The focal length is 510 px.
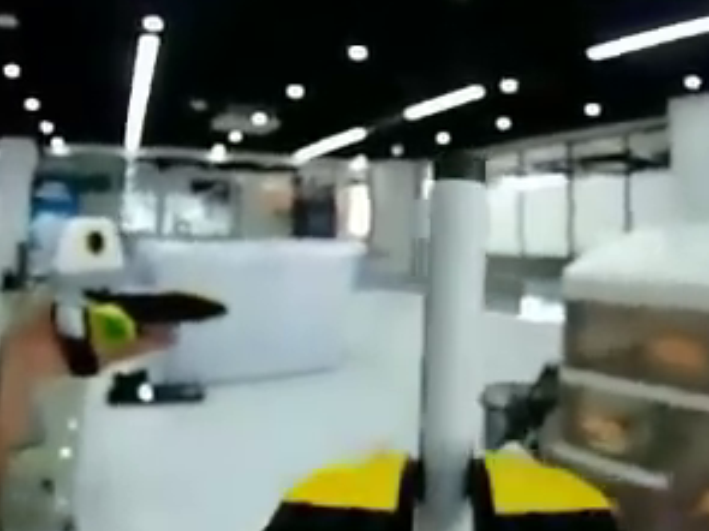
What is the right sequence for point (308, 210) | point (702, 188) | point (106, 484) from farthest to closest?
point (308, 210)
point (702, 188)
point (106, 484)

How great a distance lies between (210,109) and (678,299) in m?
6.206

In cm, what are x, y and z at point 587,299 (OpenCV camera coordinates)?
(17.5, 2.8, 35.8)

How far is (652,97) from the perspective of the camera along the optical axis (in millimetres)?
4668

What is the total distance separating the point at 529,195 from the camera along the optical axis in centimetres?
539.4

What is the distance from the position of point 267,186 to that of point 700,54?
15.943ft

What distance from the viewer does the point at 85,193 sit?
6.203 metres

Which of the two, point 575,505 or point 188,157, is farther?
point 188,157

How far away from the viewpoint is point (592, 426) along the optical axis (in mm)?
356

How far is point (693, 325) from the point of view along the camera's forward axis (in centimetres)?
27.4

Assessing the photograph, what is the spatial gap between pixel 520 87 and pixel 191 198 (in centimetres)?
404.6

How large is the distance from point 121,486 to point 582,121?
5.749 meters

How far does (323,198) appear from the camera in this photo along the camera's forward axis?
5728mm

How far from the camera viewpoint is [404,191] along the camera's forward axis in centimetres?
551.7

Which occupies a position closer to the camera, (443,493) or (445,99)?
(443,493)

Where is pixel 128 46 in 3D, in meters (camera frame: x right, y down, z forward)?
(-2.151, -1.894, 4.035)

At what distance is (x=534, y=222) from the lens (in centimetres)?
539.2

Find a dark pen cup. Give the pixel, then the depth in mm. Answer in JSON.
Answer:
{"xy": [515, 412], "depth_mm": 447}

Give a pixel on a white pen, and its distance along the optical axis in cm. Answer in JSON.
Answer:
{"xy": [453, 344], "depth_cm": 10.9}
